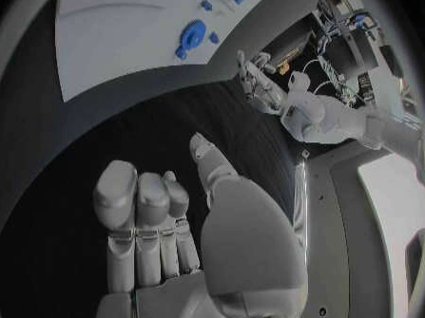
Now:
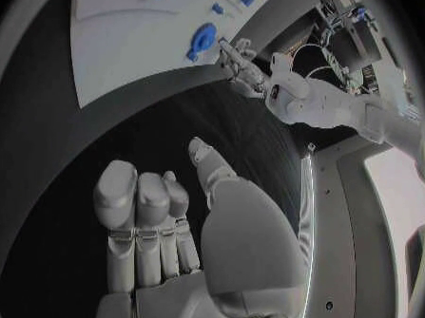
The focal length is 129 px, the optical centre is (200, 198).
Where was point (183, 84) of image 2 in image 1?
[173, 82]
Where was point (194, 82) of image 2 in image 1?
[185, 81]
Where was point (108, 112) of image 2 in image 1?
[94, 107]
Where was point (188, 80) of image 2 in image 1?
[179, 79]
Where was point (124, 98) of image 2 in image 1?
[110, 94]
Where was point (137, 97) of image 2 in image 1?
[124, 93]
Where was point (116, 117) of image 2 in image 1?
[103, 113]
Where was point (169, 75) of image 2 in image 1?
[158, 72]
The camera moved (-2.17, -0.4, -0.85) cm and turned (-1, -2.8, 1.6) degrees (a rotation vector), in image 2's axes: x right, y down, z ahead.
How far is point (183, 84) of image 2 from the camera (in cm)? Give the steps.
Match in image 1: (173, 82)
Lens distortion: too large to triangulate
Estimated depth ≈ 33.4 cm
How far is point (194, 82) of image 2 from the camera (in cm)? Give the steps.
Match in image 1: (185, 81)
Lens distortion: too large to triangulate
Estimated depth ≈ 37.6 cm
